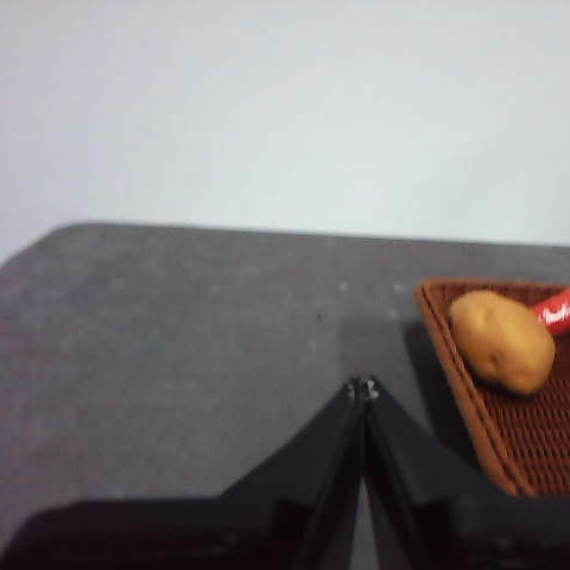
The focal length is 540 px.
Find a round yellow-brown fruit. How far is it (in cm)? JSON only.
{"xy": [500, 337], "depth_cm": 39.2}
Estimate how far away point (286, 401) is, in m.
0.397
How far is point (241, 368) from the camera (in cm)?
43.2
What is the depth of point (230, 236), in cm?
73.2
